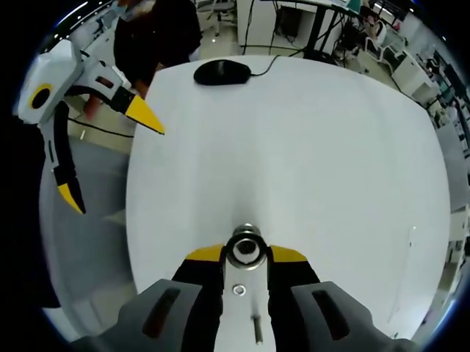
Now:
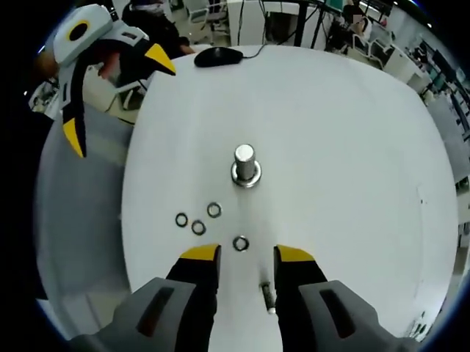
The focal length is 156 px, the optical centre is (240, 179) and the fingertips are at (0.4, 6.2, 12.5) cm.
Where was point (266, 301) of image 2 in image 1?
[256, 333]
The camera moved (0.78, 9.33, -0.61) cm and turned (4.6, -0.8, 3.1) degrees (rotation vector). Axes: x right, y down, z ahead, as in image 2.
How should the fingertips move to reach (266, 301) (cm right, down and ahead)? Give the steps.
Same point in image 1: (256, 333)
Lens distortion: too large to triangulate
Depth by eye ≈ 13.6 cm
Right of the camera ≈ 3.0 cm
Down from the camera ≈ 13.9 cm
From the fingertips = (right, down, depth) - fingertips = (3.0, 13.9, 13.6) - (0.4, 6.2, 12.5) = (2.6, 7.7, 1.1) cm
Between the fingers? no
